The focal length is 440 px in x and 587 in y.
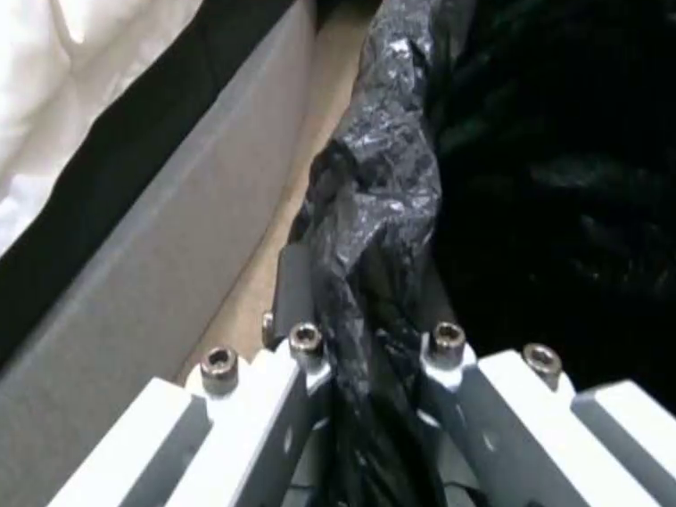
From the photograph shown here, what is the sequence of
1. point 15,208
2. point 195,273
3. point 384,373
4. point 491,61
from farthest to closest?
point 195,273, point 15,208, point 491,61, point 384,373

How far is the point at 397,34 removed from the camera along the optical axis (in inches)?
4.68

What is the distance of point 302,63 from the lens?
924 millimetres

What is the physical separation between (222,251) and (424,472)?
0.553m

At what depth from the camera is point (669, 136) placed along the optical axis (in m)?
0.187

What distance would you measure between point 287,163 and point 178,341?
0.342 m

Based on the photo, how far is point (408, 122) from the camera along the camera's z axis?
0.364ft

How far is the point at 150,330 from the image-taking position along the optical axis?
501mm

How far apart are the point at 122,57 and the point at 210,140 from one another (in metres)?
0.184

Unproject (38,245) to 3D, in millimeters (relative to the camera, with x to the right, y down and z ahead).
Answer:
(-264, -5, 365)

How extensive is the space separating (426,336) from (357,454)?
2.5 cm

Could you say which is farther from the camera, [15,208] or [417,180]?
[15,208]

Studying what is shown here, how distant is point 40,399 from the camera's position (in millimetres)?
383

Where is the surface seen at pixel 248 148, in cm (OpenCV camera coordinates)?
(-13.9, -12.3, 66.6)

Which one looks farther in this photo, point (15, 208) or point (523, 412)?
point (15, 208)

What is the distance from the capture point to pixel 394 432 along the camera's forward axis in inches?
3.75

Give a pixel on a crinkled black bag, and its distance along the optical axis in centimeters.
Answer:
(559, 140), 20.0 centimeters

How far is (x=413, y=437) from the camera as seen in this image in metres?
0.096
